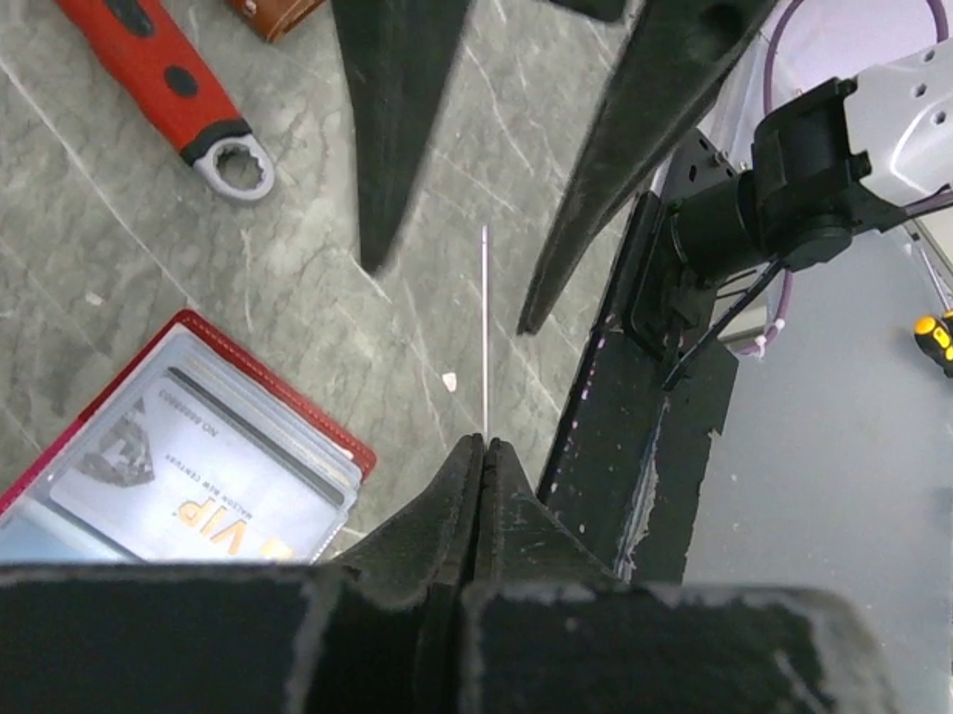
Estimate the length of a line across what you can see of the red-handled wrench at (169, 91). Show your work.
Physical size ≈ 3.3 cm
Edge pixels: (143, 111), (205, 65)
Size in pixels = √((205 − 143)² + (111 − 65)²) = 77 px
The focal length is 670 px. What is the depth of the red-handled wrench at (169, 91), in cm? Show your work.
Depth = focal length × physical size ÷ size in pixels = 670 × 3.3 ÷ 77 = 28.7 cm
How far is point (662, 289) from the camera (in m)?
0.45
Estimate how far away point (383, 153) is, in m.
0.13
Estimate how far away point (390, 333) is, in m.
0.33
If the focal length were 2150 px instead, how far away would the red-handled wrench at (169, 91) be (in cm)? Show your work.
Depth = focal length × physical size ÷ size in pixels = 2150 × 3.3 ÷ 77 = 92.1 cm
